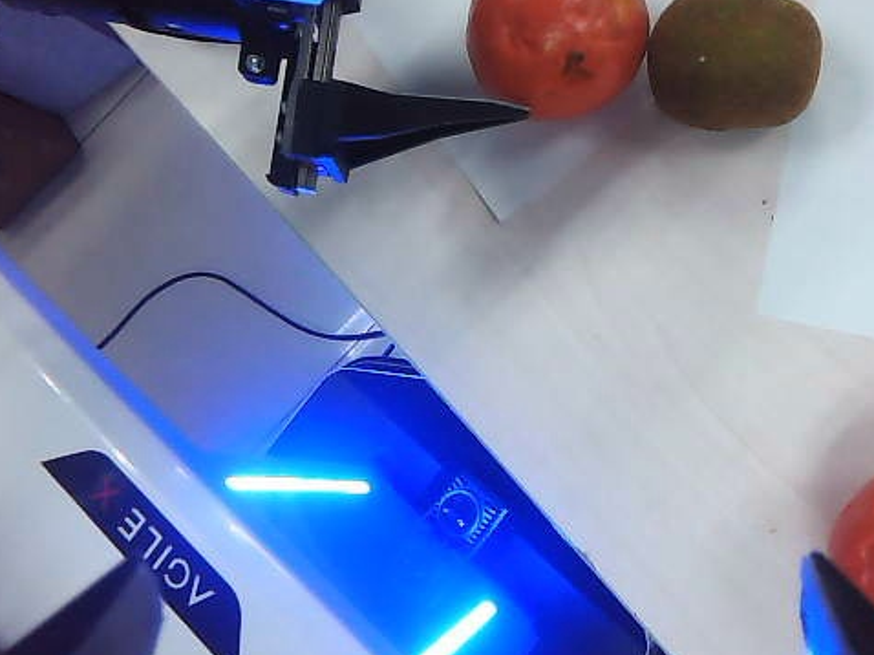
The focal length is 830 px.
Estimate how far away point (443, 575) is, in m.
0.945
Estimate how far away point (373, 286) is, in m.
0.404
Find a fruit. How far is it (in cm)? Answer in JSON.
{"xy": [556, 26], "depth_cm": 32.6}
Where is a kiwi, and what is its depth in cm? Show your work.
Location: (735, 55)
Edge pixels: (648, 59), (821, 59)
Size in the image = 821 − 648 = 173 px
Actual size ≈ 7.0 cm
Depth = focal length × actual size / size in the image = 830 × 7.0 / 173 = 33.6 cm
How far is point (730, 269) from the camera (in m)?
0.366
